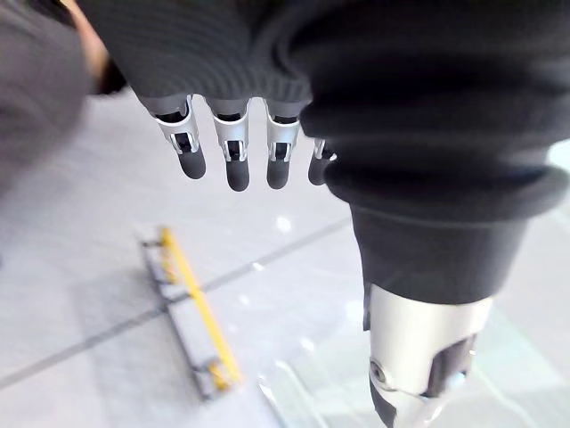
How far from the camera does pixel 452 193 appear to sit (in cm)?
8.2

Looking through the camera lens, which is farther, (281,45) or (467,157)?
(467,157)

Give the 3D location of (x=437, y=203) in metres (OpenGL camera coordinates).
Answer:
(0.039, 0.005, -0.071)

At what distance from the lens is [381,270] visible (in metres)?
0.143

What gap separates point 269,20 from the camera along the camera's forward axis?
0.184 ft

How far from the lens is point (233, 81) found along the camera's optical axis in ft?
0.256

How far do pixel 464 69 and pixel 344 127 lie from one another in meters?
0.039

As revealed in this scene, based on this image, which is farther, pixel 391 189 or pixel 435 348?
pixel 435 348

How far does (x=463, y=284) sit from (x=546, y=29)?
103 millimetres

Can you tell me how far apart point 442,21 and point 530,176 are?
0.208 feet

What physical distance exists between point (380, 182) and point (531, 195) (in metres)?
0.062

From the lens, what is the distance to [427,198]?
0.233 ft

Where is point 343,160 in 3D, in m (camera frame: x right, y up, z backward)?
(0.016, 0.019, -0.081)

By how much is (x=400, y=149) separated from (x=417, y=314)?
0.111 m

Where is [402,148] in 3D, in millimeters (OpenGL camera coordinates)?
(28, 19, -67)

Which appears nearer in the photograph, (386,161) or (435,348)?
(386,161)

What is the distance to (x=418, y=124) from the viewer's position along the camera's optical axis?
0.198ft

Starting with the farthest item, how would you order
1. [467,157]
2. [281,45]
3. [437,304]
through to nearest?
[437,304]
[467,157]
[281,45]

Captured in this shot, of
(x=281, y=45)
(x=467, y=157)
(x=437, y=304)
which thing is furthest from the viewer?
(x=437, y=304)

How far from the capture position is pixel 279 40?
60 mm

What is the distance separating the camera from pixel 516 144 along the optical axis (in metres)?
0.082

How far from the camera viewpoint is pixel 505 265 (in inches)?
4.94

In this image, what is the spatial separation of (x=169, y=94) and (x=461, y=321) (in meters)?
0.167
